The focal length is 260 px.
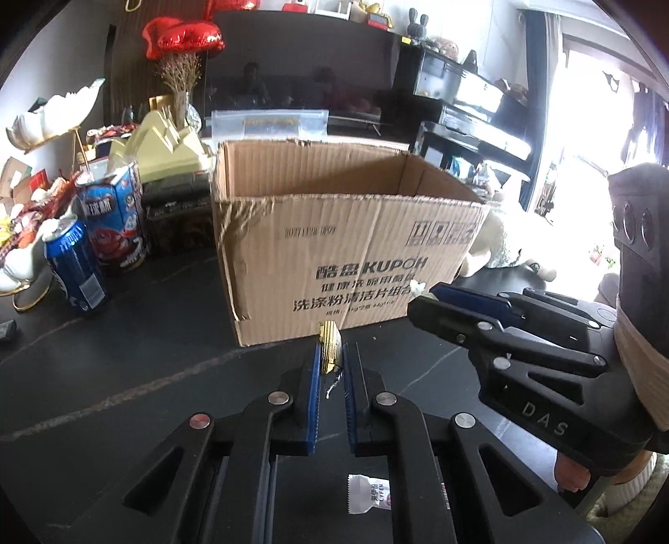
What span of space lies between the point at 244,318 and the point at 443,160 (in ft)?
6.697

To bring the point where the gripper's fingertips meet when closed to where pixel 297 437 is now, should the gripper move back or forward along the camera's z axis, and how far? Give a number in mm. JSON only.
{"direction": "back", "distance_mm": 63}

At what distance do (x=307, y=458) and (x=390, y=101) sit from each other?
1.940m

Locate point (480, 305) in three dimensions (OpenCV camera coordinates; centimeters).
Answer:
(8.7, 1.2, 13.2)

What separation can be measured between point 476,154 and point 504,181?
37.6cm

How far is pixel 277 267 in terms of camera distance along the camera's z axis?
173mm

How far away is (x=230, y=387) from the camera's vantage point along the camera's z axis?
20.2 centimetres

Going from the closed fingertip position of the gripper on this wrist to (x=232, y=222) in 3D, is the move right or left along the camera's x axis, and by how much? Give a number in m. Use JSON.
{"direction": "left", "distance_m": 0.057}

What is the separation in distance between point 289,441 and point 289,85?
1.684m

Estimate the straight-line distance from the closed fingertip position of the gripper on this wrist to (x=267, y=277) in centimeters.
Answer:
7.5

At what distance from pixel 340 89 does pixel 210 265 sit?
157.1 centimetres

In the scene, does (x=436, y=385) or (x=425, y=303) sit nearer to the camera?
(x=425, y=303)

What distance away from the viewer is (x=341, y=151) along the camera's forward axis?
27.2cm

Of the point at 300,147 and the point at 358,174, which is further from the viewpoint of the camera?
the point at 358,174

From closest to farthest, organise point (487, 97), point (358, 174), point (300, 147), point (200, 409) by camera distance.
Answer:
point (200, 409), point (300, 147), point (358, 174), point (487, 97)

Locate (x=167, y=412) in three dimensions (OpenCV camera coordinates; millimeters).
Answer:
(-141, 111, 169)

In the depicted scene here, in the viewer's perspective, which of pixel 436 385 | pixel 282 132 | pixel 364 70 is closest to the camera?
pixel 436 385

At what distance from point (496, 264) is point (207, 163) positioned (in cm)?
53.1

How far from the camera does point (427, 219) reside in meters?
0.184

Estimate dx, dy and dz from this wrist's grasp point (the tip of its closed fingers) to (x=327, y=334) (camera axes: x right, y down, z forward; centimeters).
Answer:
(-0.2, -1.0, -0.6)

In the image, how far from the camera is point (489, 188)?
51.6cm

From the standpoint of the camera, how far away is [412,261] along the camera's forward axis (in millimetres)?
216

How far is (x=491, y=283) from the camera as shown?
1.241ft

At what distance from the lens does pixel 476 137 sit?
52.27 inches

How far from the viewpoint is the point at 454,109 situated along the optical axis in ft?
3.725

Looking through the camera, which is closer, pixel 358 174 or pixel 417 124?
pixel 358 174

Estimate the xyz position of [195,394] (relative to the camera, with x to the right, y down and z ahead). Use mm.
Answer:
(-119, 97, 189)
